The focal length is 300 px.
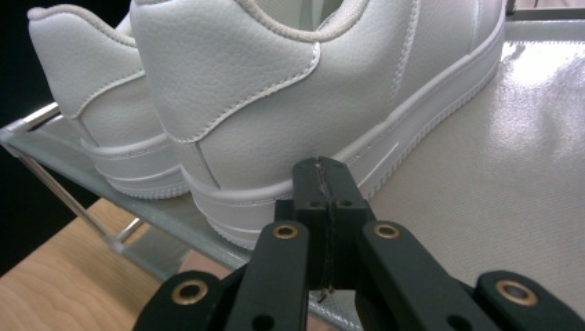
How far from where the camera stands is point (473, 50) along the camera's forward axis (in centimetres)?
16.2

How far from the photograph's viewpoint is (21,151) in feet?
0.83

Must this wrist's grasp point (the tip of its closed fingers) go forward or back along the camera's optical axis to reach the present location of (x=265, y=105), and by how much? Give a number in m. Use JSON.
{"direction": "back", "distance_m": 0.030}

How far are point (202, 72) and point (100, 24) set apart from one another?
0.08 meters

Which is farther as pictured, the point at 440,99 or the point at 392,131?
the point at 440,99

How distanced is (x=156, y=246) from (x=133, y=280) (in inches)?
1.84

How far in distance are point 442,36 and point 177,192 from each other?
15.2cm

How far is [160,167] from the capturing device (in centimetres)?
15.3

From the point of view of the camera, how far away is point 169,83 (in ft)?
0.26

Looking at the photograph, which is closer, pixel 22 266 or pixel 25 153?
pixel 25 153

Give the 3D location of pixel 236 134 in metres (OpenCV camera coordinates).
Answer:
(-0.016, -0.009, 0.085)

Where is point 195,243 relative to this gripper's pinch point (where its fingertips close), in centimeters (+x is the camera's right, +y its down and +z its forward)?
(-5.1, 2.8, 1.8)

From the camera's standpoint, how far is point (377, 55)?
109 mm

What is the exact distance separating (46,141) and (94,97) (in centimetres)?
17.1

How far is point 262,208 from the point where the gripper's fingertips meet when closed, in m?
0.02

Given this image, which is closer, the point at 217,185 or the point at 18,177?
the point at 217,185

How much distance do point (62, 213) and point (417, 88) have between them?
952mm

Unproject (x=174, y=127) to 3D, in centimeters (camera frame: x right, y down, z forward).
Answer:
(-3.4, -1.1, 8.7)

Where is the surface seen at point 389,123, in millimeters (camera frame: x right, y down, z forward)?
(40, -17, 122)

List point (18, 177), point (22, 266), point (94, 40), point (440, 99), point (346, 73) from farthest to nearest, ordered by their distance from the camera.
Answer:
1. point (18, 177)
2. point (22, 266)
3. point (440, 99)
4. point (94, 40)
5. point (346, 73)

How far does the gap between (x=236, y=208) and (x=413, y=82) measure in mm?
95

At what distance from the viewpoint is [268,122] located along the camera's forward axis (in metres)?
0.09

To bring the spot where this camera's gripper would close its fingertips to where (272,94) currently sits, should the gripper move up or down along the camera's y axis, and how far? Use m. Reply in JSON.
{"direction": "up", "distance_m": 0.026}

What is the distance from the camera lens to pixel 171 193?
0.16 meters

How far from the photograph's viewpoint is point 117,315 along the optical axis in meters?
0.33

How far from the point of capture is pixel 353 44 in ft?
0.29

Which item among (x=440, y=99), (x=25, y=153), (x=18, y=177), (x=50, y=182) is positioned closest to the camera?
(x=440, y=99)
